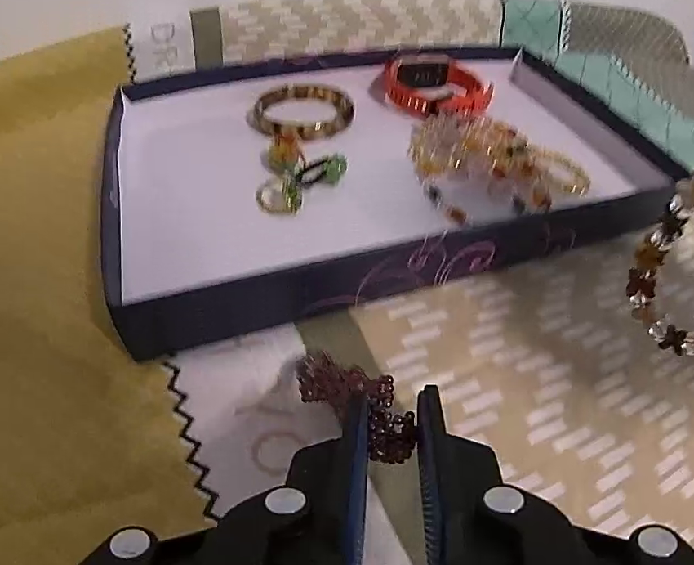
which is deeper the surface at [65, 30] or the surface at [267, 457]
Answer in JSON.
Answer:
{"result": "surface at [65, 30]"}
I'd like the distance from the camera to the surface at [462, 553]. Answer in centimetres. A rough figure will do. Answer in JSON.
Answer:
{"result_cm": 7}
Is distance camera to the surface at [672, 452] smaller than 30 cm? Answer in JSON.
Answer:
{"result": true}
Report the depth value at the surface at [532, 290]. Answer in centimetres. A rough figure will do. Answer in JSON.
Answer:
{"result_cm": 21}
Distance of the surface at [25, 384] from the lens (centimetres)? A rough figure will do. Answer in JSON.
Answer:
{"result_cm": 16}
